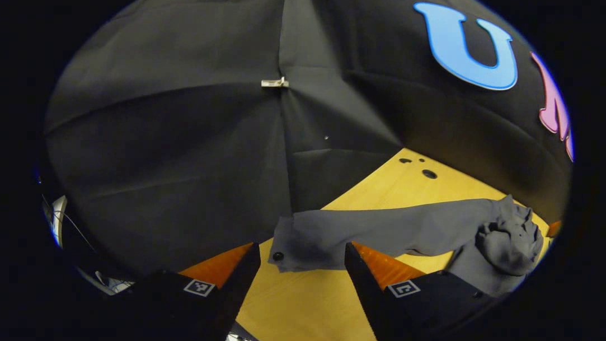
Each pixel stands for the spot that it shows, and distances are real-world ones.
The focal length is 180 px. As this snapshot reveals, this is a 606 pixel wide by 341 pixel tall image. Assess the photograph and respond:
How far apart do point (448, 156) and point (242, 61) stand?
2.418ft

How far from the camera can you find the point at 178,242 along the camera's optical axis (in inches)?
17.93

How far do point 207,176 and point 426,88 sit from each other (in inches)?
28.32

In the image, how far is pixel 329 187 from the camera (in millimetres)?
689

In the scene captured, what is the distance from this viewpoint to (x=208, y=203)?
0.502 m

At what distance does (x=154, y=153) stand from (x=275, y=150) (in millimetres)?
386

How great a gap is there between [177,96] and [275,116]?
0.313 meters

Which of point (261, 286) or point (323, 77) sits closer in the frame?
point (261, 286)

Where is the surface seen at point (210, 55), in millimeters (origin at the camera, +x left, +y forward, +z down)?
(251, 340, -350)

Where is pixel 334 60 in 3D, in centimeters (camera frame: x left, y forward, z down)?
(-10.9, 50.9, -43.7)

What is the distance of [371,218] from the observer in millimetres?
311

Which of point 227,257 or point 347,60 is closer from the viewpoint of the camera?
point 227,257

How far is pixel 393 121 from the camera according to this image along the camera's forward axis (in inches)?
21.62

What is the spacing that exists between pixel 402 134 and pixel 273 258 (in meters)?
0.591

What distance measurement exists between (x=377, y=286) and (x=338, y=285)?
0.527 feet

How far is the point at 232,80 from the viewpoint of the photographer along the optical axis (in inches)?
16.33

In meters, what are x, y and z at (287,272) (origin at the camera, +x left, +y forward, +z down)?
(0.022, 0.223, 0.170)

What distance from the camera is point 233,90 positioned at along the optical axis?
0.429m

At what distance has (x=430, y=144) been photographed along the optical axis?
497mm

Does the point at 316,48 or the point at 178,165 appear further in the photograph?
the point at 316,48

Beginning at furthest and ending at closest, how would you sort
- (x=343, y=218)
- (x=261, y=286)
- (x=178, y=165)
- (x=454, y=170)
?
(x=454, y=170), (x=178, y=165), (x=343, y=218), (x=261, y=286)

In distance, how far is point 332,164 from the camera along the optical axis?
66.0 cm

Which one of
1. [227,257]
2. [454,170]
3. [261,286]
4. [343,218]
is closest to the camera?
[227,257]
